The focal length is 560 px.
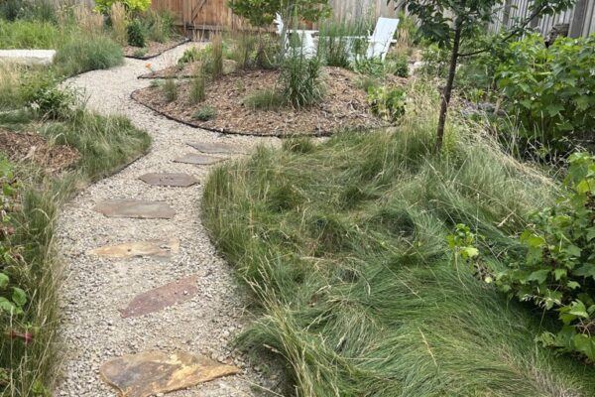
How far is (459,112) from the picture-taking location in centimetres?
478

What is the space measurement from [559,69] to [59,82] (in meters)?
4.41

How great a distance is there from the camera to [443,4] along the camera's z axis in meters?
3.16

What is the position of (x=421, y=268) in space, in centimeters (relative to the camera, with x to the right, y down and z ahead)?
(55, 31, 250)

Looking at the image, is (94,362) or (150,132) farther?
(150,132)

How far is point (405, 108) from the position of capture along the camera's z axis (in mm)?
5031

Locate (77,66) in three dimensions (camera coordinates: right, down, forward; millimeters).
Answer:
(-2911, -1741, 7449)

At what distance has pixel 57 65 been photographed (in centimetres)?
736

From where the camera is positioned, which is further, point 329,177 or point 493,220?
point 329,177

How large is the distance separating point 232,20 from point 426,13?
634 cm

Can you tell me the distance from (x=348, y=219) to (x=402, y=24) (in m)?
9.05

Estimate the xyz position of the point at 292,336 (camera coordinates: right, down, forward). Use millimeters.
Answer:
(-20, 501, 2037)

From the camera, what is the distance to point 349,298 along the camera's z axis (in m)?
2.32

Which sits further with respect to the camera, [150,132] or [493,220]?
[150,132]

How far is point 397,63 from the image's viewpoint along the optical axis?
7.65 m

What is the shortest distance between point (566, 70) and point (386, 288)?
2.34 metres

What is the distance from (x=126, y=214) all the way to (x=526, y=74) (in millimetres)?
2893

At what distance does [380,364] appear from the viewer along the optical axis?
196cm

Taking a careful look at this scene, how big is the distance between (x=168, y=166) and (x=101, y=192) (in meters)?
0.67

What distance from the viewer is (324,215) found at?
2982mm

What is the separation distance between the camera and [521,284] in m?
2.19

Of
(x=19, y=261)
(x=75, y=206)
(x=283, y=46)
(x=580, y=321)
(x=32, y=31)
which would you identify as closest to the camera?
(x=580, y=321)

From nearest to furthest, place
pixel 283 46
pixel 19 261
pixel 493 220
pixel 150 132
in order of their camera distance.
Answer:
pixel 19 261
pixel 493 220
pixel 150 132
pixel 283 46
